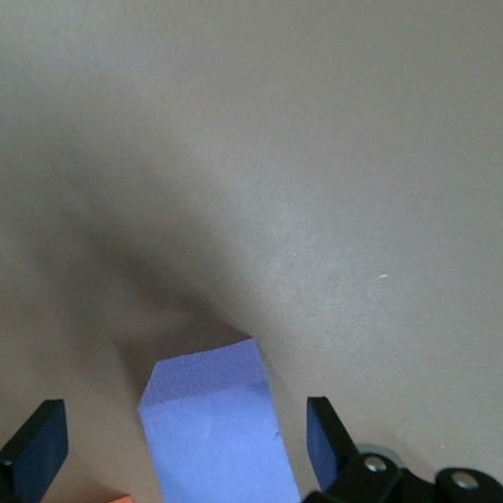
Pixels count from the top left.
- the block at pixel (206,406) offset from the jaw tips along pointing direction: 1.0 centimeters.
